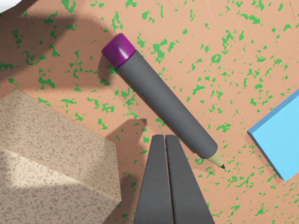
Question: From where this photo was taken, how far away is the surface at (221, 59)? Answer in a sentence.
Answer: The distance from the camera to the surface at (221, 59) is 0.136 metres.

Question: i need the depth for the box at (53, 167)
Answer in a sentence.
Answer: The distance from the camera to the box at (53, 167) is 0.084 metres.

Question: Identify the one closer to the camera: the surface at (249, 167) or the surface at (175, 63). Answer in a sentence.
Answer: Checking the surface at (249, 167) against the surface at (175, 63), the one with less depth is the surface at (175, 63).

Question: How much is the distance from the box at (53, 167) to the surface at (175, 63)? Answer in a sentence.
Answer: The real-world distance between the box at (53, 167) and the surface at (175, 63) is approximately 0.088 metres.

